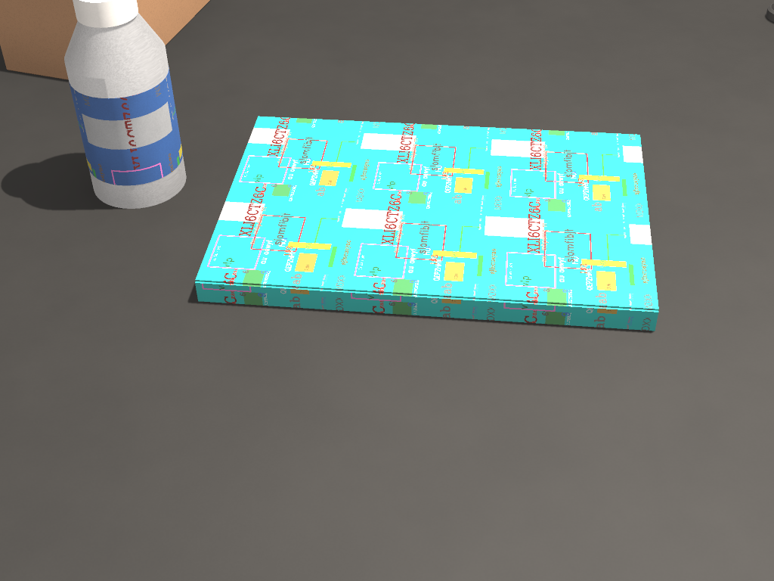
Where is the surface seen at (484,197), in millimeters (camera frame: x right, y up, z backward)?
(51, 48, -571)

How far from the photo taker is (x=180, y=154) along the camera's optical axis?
0.594m

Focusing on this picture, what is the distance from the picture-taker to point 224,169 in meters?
0.616

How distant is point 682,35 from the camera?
0.727 meters

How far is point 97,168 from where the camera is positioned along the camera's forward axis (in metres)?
0.579

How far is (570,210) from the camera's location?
1.840 ft

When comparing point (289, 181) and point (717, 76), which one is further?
point (717, 76)

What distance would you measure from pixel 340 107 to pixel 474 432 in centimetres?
27.0

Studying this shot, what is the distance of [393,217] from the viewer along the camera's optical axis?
1.833ft

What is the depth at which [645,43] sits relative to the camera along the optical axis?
0.719 m

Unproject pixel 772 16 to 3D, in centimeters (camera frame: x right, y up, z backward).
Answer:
(25.6, 18.2, -73.5)

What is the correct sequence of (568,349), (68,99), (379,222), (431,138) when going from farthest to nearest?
(68,99)
(431,138)
(379,222)
(568,349)

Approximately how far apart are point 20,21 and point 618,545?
48.1 centimetres

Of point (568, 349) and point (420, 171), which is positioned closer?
point (568, 349)

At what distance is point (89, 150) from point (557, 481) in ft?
0.979

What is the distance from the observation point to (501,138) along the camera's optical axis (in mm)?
613

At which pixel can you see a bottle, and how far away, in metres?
(124, 105), 0.549 metres
